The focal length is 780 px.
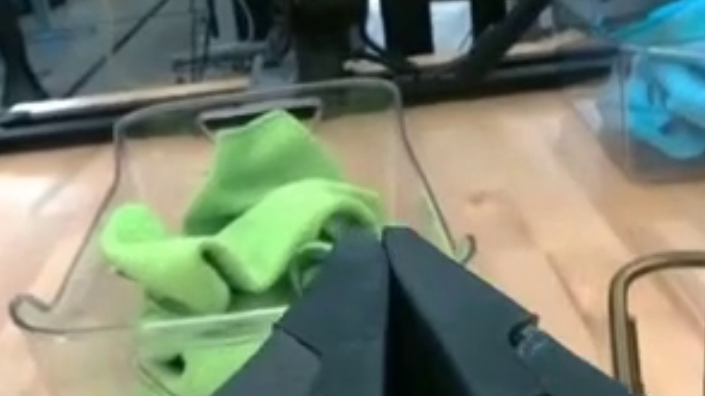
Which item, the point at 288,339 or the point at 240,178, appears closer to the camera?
the point at 288,339

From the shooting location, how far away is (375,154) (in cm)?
48.4

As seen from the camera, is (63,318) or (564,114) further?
(564,114)

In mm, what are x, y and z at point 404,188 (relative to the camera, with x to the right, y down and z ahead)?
(30, -6, 471)

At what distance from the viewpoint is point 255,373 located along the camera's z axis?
2.67 inches

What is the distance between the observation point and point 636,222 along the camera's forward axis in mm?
510

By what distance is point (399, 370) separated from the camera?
90 mm

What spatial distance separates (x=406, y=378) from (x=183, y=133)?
42.6 centimetres

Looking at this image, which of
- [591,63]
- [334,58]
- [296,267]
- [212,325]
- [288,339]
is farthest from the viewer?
[334,58]

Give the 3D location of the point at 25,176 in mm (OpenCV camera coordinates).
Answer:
(-308, -20, 714)

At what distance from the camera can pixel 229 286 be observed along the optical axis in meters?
0.35

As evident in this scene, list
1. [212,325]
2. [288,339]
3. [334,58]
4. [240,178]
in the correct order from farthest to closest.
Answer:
1. [334,58]
2. [240,178]
3. [212,325]
4. [288,339]

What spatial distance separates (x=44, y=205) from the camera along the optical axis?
2.125 ft

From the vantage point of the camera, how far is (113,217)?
0.40 m

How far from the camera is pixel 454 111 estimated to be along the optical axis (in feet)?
2.42

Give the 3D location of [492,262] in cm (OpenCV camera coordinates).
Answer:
(8.4, 3.8, 48.3)

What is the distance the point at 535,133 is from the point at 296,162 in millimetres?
275

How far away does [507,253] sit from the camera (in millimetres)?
493

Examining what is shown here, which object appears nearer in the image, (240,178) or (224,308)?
(224,308)

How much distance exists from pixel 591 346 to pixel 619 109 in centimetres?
23.0

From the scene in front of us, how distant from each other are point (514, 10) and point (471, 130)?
0.464 ft

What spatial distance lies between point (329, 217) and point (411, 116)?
1.206ft

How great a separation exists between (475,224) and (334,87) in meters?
0.13
